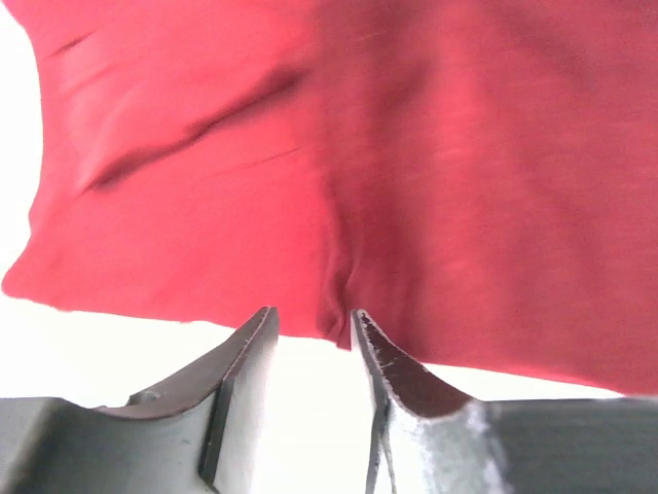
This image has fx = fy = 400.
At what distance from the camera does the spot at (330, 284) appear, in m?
0.189

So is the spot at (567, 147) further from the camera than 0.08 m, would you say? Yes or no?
yes

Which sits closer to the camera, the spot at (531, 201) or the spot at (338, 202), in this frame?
spot at (531, 201)

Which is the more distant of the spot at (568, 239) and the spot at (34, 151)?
spot at (34, 151)

